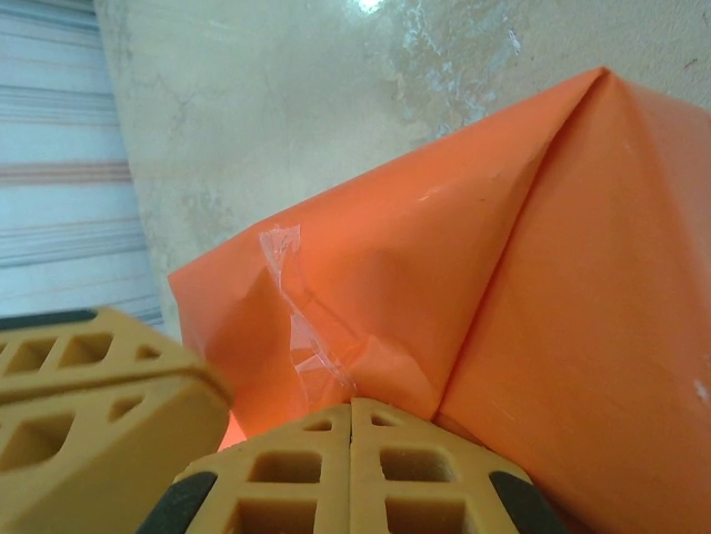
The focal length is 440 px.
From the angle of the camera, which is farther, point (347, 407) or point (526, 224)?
point (347, 407)

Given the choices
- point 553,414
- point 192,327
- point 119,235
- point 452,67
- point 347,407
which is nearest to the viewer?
point 553,414

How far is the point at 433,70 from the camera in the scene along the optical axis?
0.238 meters

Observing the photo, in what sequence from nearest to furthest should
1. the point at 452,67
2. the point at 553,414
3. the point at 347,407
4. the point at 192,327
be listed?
1. the point at 553,414
2. the point at 347,407
3. the point at 192,327
4. the point at 452,67

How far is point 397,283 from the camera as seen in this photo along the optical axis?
0.261 ft

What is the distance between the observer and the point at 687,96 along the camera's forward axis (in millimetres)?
162

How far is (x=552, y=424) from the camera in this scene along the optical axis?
65 millimetres

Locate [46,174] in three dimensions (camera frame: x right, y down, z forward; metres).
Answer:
(-0.419, -0.123, 0.592)

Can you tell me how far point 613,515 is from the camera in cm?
6.0

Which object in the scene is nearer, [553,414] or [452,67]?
[553,414]

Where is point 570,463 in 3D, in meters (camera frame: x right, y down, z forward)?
(0.032, 0.029, 0.063)

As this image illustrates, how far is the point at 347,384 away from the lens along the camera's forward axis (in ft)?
0.304

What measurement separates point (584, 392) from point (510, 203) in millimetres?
29

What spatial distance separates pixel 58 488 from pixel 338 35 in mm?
288

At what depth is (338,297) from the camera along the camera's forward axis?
9.0 centimetres

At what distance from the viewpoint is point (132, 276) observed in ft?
2.120

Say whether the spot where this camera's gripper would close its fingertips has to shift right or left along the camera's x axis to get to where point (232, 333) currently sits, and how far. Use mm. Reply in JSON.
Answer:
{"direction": "left", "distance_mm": 33}

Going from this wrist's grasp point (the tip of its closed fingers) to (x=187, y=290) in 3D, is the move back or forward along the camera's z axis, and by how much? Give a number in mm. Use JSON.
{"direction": "forward", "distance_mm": 40}

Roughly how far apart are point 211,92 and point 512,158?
16.40 inches

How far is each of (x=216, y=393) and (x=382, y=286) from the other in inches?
1.70

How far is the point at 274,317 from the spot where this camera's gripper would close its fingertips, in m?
0.031

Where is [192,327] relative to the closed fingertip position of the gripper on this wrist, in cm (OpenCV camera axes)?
(-4.9, -1.5, 3.7)

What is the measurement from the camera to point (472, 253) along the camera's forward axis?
0.230 ft

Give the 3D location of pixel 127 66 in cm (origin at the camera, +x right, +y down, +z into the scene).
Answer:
(-29.6, -25.9, 56.8)

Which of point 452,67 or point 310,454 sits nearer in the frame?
point 310,454

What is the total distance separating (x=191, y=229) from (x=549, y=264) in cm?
49.0

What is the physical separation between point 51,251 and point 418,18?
22.63 inches
